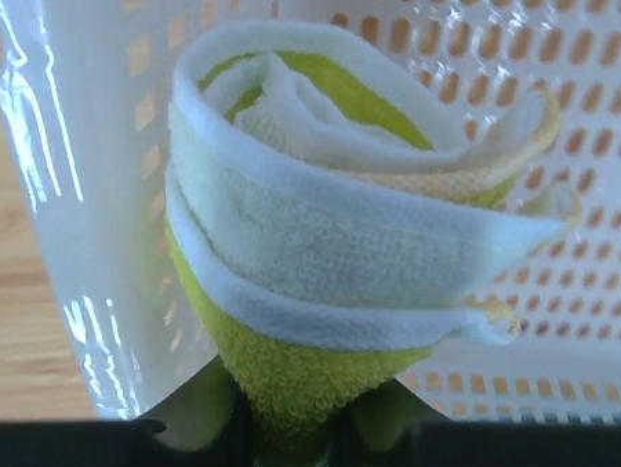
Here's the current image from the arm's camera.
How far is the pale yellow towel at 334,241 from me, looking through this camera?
Approximately 73 mm.
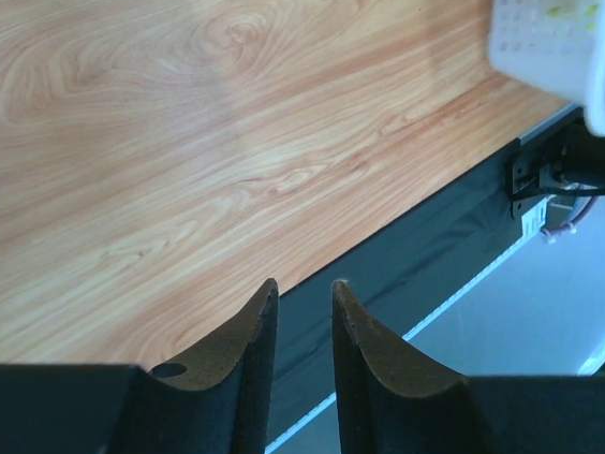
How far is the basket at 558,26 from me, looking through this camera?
Approximately 266 mm.
